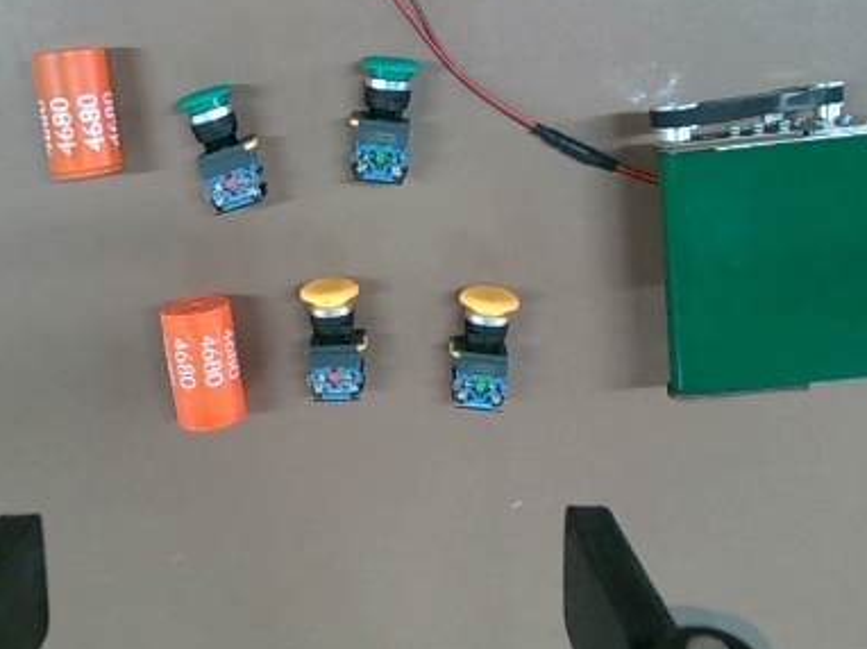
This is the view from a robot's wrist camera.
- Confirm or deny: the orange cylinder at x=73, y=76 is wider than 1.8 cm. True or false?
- true
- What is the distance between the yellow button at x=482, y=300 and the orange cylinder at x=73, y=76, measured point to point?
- about 29.3 cm
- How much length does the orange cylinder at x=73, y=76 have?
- about 7.8 cm
